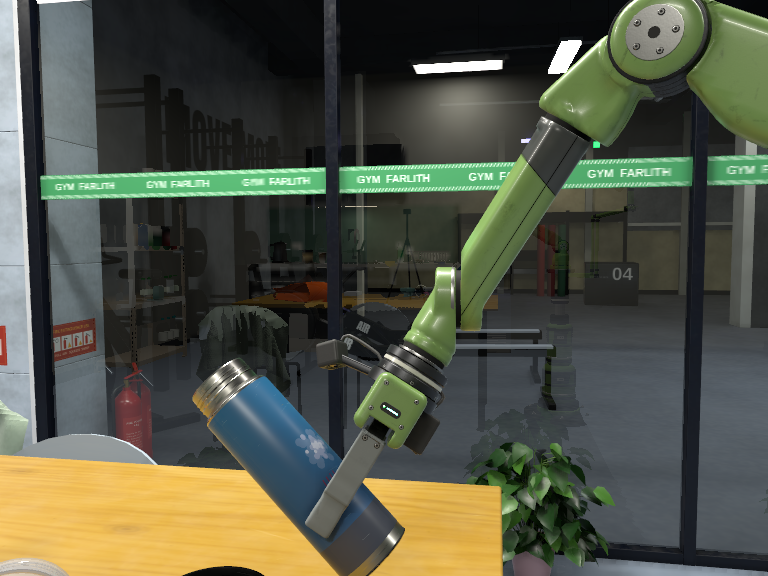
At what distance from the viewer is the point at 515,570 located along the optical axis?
2.020m

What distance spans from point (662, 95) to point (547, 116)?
92 mm

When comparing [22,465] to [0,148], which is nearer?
[22,465]

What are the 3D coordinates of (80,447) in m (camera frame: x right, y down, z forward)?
(-0.528, 0.278, 1.078)

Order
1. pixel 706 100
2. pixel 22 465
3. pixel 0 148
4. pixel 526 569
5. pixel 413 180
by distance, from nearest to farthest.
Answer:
pixel 706 100 < pixel 22 465 < pixel 526 569 < pixel 413 180 < pixel 0 148

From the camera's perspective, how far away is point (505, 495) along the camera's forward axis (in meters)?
1.941

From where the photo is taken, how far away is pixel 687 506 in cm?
209.5

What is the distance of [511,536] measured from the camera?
1942 millimetres

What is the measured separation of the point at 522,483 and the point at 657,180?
1.124 m

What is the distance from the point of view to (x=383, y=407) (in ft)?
1.710

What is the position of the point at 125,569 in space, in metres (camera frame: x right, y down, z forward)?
(-0.278, 0.302, 0.664)

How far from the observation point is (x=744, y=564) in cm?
207.7

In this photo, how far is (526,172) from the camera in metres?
0.520

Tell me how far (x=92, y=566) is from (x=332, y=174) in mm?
1723

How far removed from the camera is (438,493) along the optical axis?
863 millimetres

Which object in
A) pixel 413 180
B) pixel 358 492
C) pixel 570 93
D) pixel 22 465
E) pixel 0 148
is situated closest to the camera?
pixel 570 93

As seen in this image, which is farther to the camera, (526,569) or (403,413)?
(526,569)

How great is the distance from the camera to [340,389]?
228.9cm

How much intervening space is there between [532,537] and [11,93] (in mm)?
2535

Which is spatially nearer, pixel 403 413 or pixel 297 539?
pixel 403 413

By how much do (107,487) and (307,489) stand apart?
503 mm

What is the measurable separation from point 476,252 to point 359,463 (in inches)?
8.19

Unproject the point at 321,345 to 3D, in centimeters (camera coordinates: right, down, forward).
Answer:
(-6.1, 5.6, 60.0)
